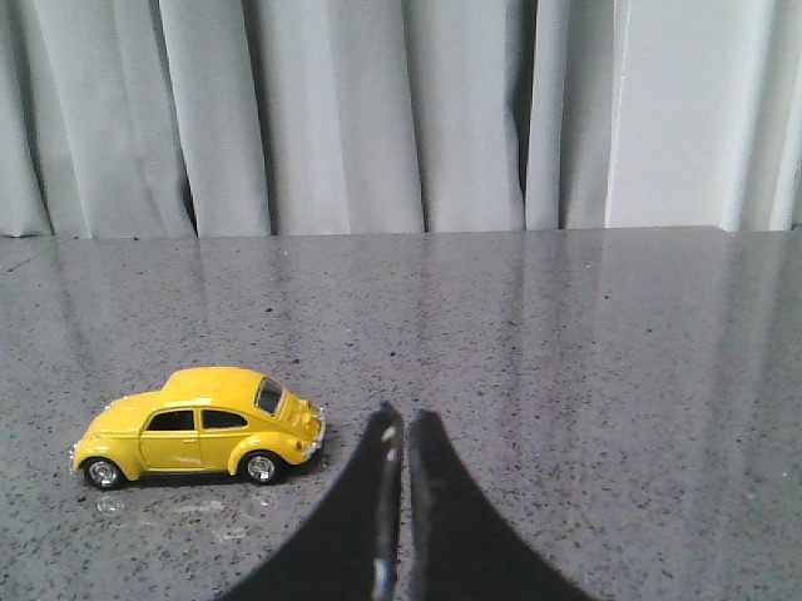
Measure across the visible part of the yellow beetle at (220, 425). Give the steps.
True size ~ 10.4 cm
Edges: (87, 430), (325, 422)
Apparent size = sqrt((325 - 87)**2 + (430 - 422)**2) = 238 px
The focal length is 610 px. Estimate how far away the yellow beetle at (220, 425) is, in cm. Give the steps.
Distance from the camera = focal length * true size / apparent size = 610 * 10.4 / 238 = 26.7 cm
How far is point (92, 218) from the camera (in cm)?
65.9
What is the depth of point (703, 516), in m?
0.24
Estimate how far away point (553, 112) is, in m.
0.60
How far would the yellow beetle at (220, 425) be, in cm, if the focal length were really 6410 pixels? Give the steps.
Distance from the camera = focal length * true size / apparent size = 6410 * 10.4 / 238 = 280.1 cm
